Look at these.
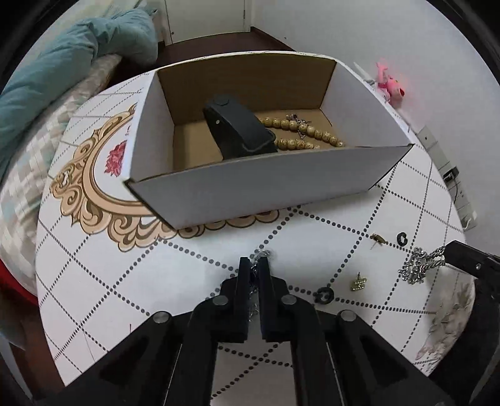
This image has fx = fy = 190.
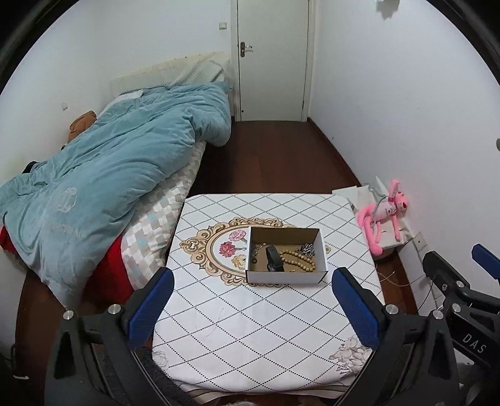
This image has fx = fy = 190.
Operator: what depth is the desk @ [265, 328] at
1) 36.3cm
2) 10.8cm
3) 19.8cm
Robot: 1)
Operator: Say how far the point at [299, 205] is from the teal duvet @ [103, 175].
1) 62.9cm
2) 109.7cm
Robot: 1)
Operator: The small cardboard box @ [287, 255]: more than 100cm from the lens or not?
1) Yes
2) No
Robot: 2)
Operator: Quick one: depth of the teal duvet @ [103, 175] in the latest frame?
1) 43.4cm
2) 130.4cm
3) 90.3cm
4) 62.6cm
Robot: 1)
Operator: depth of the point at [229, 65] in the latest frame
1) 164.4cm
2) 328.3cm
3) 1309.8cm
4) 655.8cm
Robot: 1)
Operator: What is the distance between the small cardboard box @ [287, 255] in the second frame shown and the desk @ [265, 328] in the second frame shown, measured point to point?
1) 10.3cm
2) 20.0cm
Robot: 2)
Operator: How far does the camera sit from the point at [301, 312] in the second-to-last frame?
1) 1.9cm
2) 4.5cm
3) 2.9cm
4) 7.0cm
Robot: 4)
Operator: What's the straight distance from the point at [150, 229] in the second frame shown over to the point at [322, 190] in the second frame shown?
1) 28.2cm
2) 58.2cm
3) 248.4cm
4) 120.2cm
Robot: 4)
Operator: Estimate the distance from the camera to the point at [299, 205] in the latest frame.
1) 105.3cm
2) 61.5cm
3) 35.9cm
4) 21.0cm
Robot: 2)
